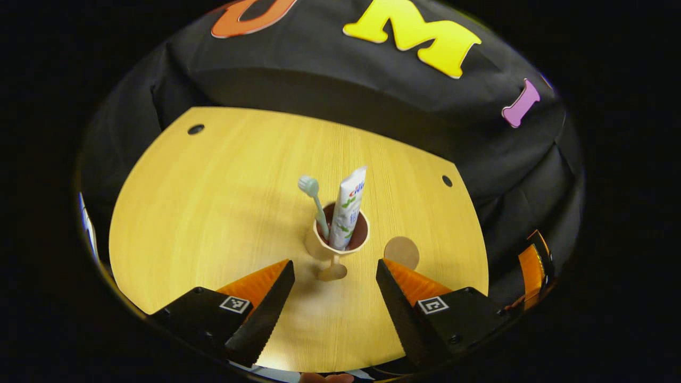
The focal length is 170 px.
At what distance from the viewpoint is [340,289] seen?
0.749ft

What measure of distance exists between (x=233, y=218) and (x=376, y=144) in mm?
405

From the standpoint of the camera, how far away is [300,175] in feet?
1.071

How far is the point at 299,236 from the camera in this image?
0.852 ft

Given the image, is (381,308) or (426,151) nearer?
(381,308)

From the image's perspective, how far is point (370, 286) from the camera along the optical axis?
242 millimetres

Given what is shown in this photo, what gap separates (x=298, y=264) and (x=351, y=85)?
1.497ft

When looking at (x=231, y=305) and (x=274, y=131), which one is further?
(x=274, y=131)

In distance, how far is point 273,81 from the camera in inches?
12.67

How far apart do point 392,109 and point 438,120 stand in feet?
0.516

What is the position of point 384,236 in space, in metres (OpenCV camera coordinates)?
(0.086, 0.087, 0.301)

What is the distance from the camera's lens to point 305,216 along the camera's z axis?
28.3 cm

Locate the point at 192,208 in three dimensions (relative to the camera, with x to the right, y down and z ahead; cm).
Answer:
(-25.6, 2.7, 21.6)

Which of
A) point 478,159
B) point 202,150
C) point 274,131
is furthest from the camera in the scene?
point 478,159

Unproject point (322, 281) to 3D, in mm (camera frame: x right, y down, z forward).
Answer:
(-25, 148, 229)

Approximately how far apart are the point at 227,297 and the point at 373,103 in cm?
50.2

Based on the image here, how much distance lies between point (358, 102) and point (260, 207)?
1.243 ft

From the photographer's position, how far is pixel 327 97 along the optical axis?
1.244 ft

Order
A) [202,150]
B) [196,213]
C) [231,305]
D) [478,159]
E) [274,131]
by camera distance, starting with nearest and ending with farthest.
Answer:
1. [231,305]
2. [196,213]
3. [202,150]
4. [274,131]
5. [478,159]

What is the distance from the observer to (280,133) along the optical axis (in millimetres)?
376

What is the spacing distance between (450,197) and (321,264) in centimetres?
43.3

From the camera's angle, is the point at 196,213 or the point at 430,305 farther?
the point at 196,213

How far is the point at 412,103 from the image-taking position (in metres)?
0.375
